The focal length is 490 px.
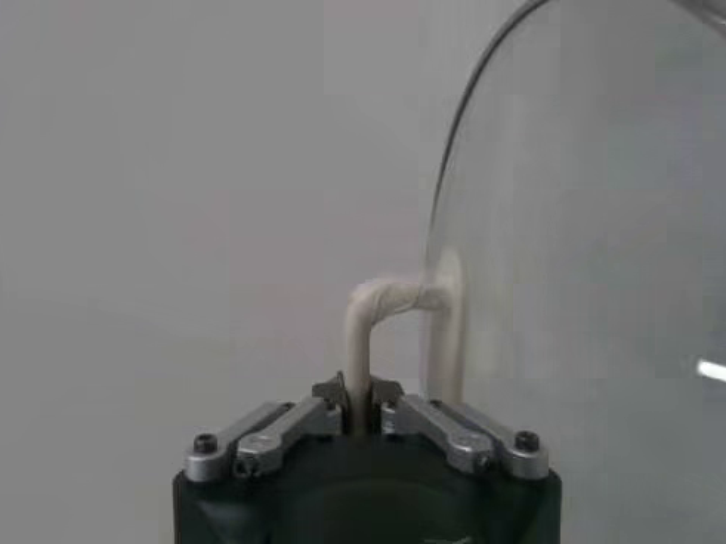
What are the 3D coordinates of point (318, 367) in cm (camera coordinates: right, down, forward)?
(-5.2, 11.0, 56.1)

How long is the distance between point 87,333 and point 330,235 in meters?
0.296

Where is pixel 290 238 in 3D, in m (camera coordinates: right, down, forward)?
(-0.081, -0.037, 0.534)

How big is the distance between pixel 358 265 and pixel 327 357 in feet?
0.367

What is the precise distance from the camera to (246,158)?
0.514 m

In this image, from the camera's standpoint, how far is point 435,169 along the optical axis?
1.759ft

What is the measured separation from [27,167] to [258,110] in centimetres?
25.6

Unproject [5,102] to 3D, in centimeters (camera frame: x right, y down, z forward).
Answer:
(-37.6, -17.8, 48.0)

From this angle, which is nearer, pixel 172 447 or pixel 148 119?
pixel 148 119

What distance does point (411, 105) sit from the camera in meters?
0.523

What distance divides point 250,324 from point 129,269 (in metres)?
0.147

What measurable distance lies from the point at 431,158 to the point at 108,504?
55.5cm

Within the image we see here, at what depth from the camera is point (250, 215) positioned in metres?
0.525

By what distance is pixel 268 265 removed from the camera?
0.536 meters

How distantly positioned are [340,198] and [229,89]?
16.3cm

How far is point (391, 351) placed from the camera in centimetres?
57.3

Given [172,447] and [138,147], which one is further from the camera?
[172,447]

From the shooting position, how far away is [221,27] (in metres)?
0.490

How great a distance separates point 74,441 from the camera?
1.786 feet

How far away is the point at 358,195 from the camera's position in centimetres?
53.4
